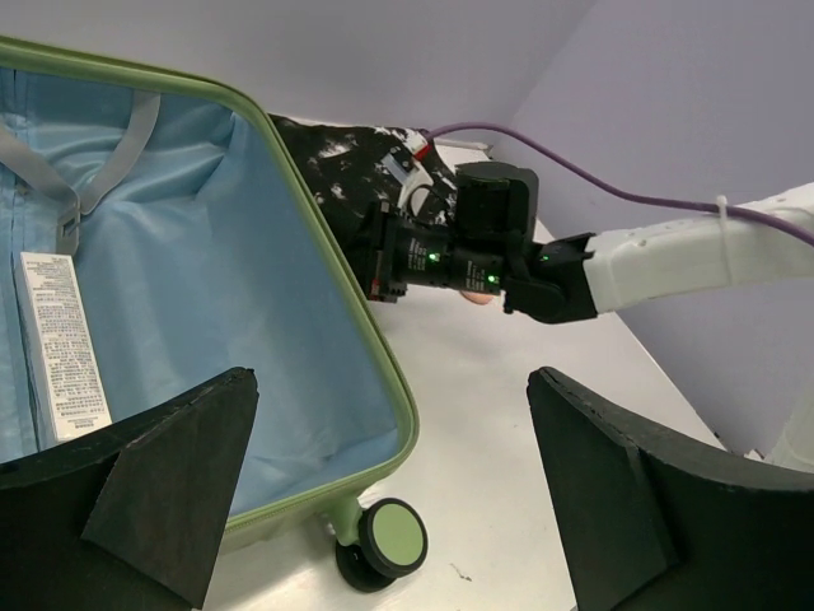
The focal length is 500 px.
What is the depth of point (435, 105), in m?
0.881
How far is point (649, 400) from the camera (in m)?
0.727
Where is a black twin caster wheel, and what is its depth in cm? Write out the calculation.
Position in the image: (388, 553)
Edge pixels: (338, 569), (421, 522)
Size in the image = √((421 - 338)² + (569 - 522)²) = 95 px
Physical size ≈ 7.1 cm
Depth = focal length × physical size / size in the image = 500 × 7.1 / 95 = 37.4 cm
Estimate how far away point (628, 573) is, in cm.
8.1
